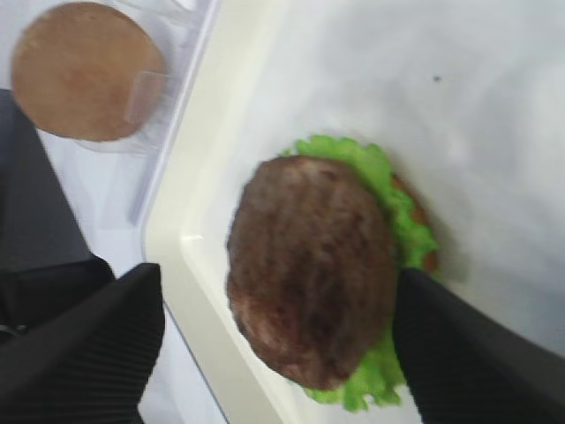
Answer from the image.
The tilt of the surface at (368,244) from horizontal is 66°.
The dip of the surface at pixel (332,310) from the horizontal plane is 36°.
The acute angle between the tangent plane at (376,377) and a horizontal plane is 1°.
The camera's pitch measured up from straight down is 48°.
